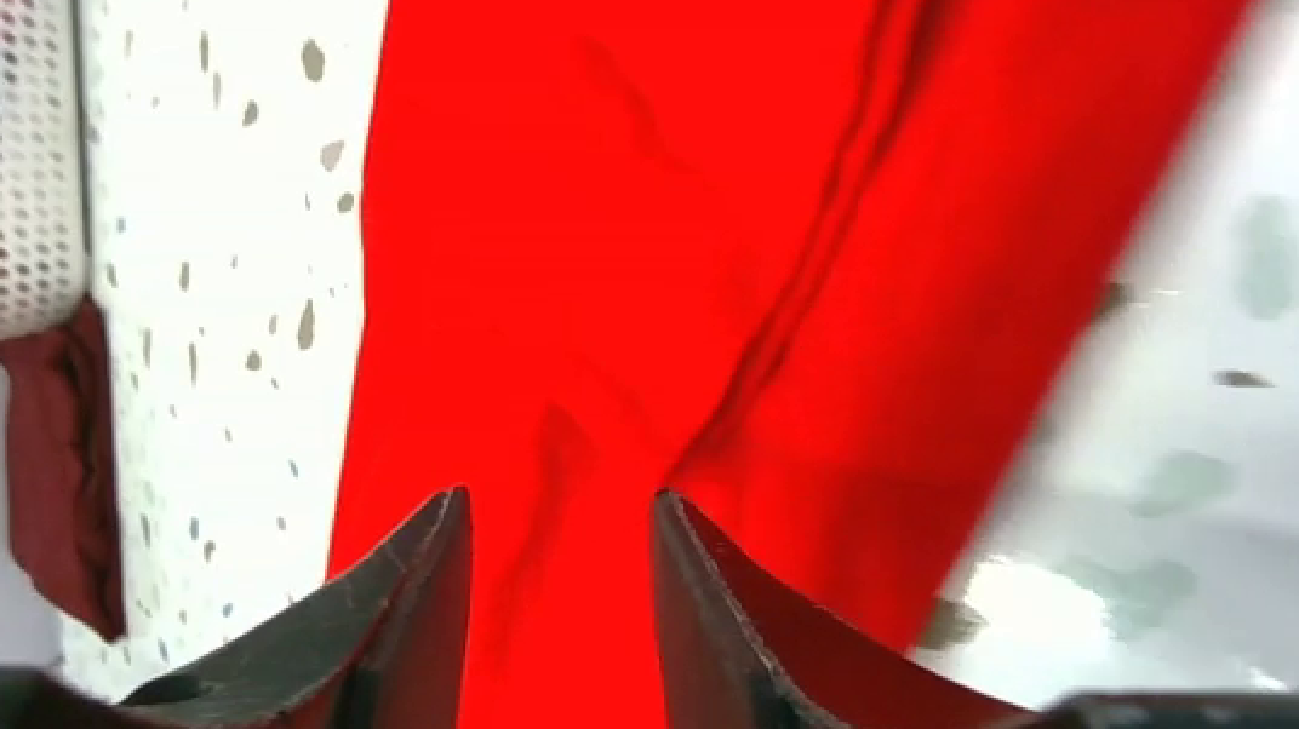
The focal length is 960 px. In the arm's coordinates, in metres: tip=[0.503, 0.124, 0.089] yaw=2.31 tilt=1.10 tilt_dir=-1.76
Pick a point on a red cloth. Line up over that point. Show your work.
Red cloth: pixel (781, 107)
Going straight down, the gripper lands at: (813, 471)
Gap right in the image ≈ -0.005 m
Gap up in the image ≈ 0.072 m
Image right, in the arm's axes = (cos(yaw), sin(yaw)) = (cos(2.31), sin(2.31)) = (-0.674, 0.739)
Image up, in the arm's axes = (-sin(yaw), cos(yaw)) = (-0.739, -0.674)
Move = gap right * image right + gap up * image up = -0.005 * (-0.674, 0.739) + 0.072 * (-0.739, -0.674) = (-0.050, -0.052) m
New position = tip + move = (0.503, 0.124) + (-0.050, -0.052) = (0.453, 0.072) m
Distance to move = sqrt((-0.050)^2 + (-0.052)^2) = 0.072 m
Lined up before moving (within 0.02 m)? 0.072 >= 0.02, so no
